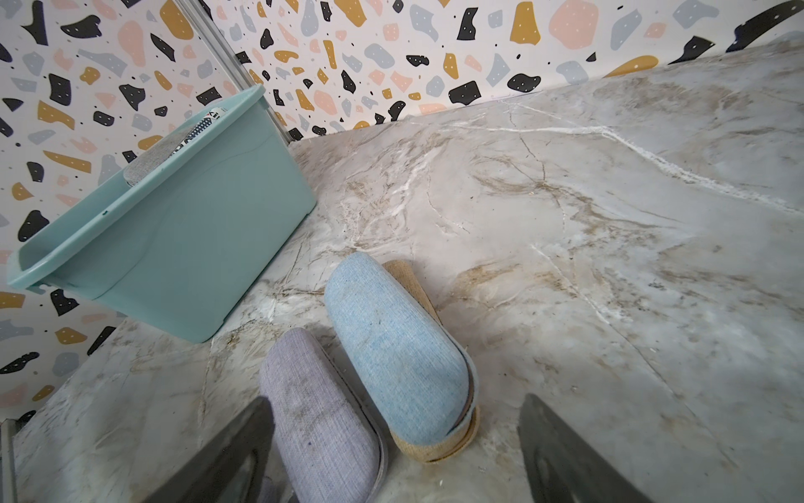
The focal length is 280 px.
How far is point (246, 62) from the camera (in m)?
0.671
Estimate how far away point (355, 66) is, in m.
0.564
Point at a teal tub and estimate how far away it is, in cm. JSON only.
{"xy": [163, 248], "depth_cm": 30.8}
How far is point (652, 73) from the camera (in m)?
0.339
